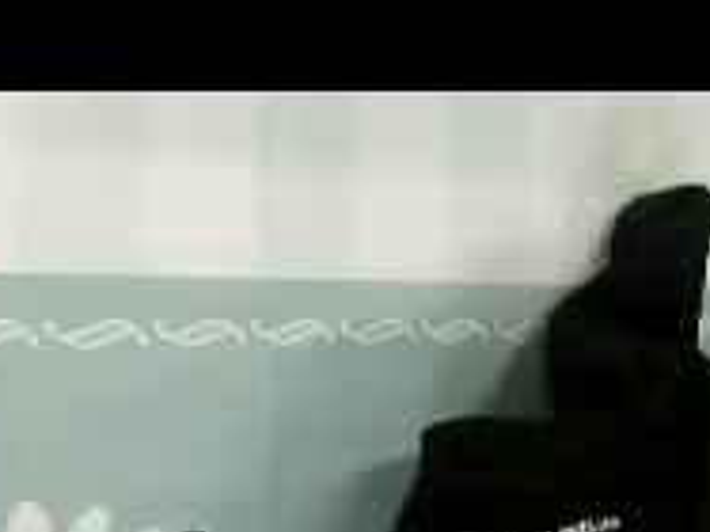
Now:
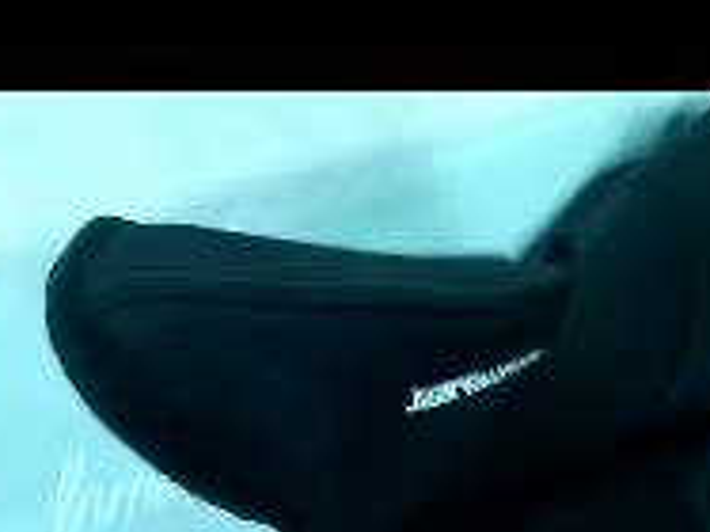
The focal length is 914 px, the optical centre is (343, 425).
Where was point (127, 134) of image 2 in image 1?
[536, 183]
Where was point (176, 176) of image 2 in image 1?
[567, 252]
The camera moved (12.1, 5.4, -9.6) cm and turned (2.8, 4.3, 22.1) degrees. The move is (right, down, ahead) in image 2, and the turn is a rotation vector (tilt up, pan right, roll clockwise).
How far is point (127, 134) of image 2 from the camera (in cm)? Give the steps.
Same point in image 1: (536, 183)
Lens distortion: small
With the camera's turn undone = (536, 183) rotated by (-2.8, -4.3, -22.1) degrees = (371, 191)
Disparity in x = 371 − 127 = 244 px
Pixels from centre = 371 − 343 = 28 px
Depth = (focal length × move right − pixels from centre × move ahead) / disparity = (914 × 12.1 − 28 × (-9.6)) / 244 = (11059.4 − (-268.8)) / 244 = 11328.2 / 244 = 46.4 cm
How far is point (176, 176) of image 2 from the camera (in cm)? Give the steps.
Same point in image 1: (567, 252)
Lens distortion: small
With the camera's turn undone = (567, 252) rotated by (-2.8, -4.3, -22.1) degrees = (424, 242)
Disparity in x = 424 − 176 = 248 px
Pixels from centre = 424 − 343 = 81 px
Depth = (focal length × move right − pixels from centre × move ahead) / disparity = (914 × 12.1 − 81 × (-9.6)) / 248 = (11059.4 − (-777.6)) / 248 = 11837 / 248 = 47.7 cm
